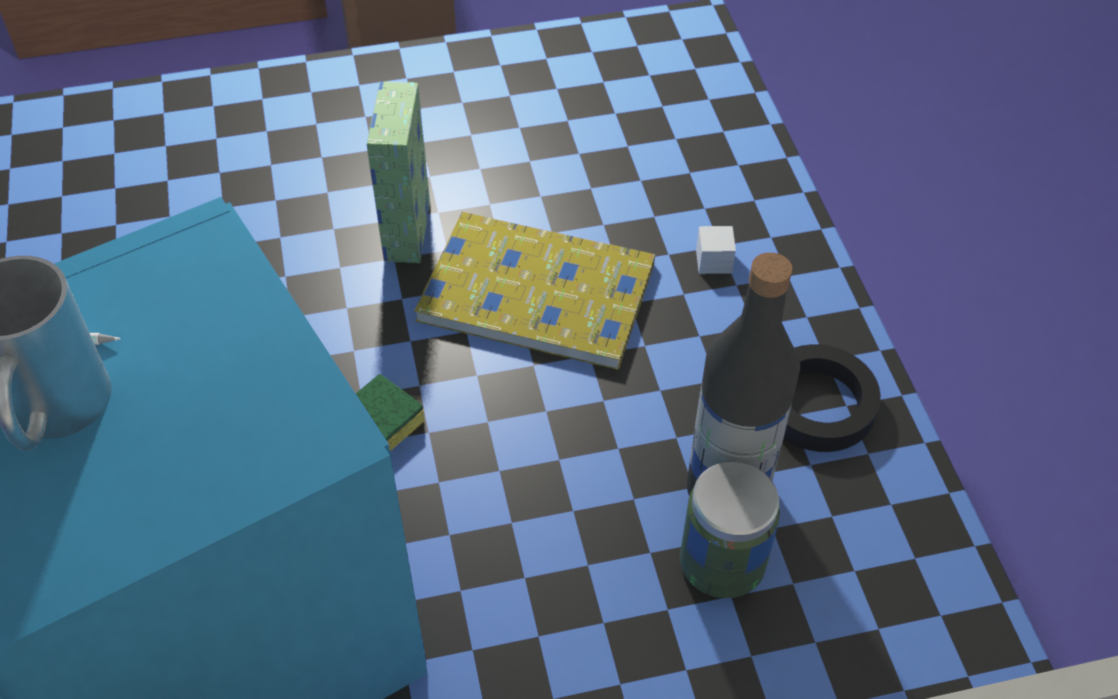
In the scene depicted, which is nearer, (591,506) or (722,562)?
(722,562)

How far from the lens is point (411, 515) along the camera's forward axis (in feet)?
3.849

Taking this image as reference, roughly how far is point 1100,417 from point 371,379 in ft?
5.071

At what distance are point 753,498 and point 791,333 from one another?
29.5cm

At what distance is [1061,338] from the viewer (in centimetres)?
241.4

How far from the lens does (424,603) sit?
3.672 feet

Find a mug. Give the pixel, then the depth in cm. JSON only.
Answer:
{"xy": [45, 356], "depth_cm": 77.5}

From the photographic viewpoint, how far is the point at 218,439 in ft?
2.726

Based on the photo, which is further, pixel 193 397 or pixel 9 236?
pixel 9 236

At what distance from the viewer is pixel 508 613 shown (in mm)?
1114

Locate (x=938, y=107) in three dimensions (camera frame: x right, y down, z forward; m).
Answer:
(0.821, -0.523, 2.810)

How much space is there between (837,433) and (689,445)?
13.7cm

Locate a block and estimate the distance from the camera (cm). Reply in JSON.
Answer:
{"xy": [715, 249], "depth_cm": 133.1}

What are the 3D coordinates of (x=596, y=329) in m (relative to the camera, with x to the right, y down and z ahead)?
(0.037, -0.019, 1.287)

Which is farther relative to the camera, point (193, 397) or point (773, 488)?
point (773, 488)

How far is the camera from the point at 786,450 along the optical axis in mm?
1220

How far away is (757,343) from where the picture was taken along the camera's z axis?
3.285 ft

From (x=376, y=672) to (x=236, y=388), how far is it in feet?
0.962

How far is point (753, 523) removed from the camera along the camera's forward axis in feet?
3.422
